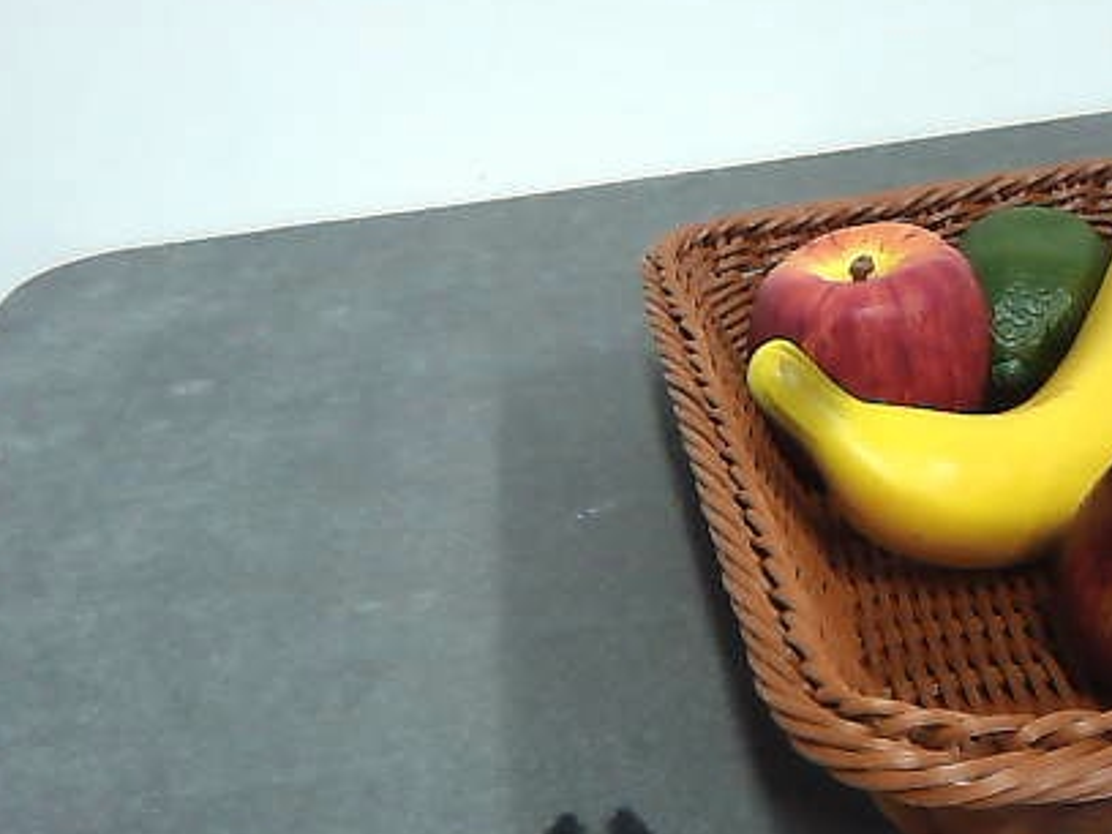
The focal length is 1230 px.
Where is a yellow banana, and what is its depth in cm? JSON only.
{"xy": [949, 489], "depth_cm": 30.0}
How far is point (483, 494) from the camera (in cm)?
42.2
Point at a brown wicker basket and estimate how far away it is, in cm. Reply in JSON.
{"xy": [914, 680], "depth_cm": 30.0}
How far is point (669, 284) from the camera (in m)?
0.40
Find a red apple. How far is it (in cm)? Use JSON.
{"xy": [884, 303], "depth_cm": 33.6}
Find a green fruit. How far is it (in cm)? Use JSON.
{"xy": [1042, 257], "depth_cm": 38.3}
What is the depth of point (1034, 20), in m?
0.68
